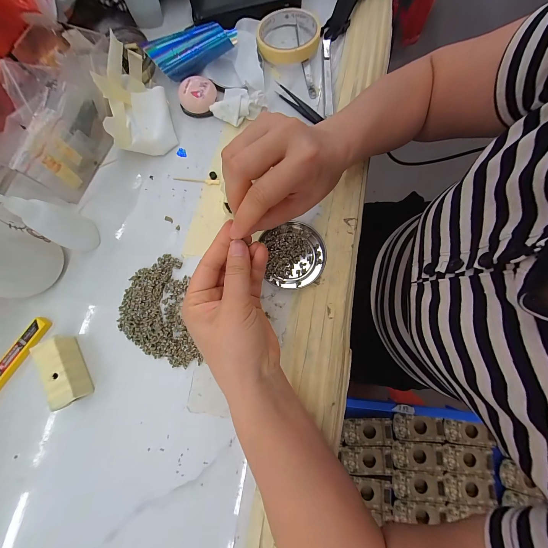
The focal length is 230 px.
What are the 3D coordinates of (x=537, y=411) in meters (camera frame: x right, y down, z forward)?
(0.158, 0.083, 0.141)

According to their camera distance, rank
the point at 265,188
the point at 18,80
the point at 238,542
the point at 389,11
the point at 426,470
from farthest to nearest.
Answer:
1. the point at 426,470
2. the point at 389,11
3. the point at 18,80
4. the point at 238,542
5. the point at 265,188

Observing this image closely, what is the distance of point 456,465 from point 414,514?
0.405ft

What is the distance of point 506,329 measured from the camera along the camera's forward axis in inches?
6.66

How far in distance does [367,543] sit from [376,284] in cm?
28.9

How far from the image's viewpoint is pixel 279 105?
32.7 centimetres

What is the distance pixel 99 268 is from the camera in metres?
0.275

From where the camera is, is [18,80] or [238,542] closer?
[238,542]

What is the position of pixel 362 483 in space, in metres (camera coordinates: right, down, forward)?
(0.173, 0.410, 0.458)

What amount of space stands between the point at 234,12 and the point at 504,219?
430mm

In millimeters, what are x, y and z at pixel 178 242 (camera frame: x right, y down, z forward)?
(-114, -38, 279)

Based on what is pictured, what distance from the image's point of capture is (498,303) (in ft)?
0.586

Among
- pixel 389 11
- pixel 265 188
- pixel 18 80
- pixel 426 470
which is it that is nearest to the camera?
pixel 265 188

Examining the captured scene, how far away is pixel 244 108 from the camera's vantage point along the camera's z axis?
0.300m

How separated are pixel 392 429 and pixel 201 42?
71.8cm

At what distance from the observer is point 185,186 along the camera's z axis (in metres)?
0.294

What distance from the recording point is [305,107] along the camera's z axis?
12.04 inches

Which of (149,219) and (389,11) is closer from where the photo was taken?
(149,219)

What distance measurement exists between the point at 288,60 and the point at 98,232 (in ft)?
1.114

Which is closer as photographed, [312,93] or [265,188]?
[265,188]

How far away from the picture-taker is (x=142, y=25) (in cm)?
35.0

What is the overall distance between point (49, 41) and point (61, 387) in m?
0.418

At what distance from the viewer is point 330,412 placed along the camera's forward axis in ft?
0.774
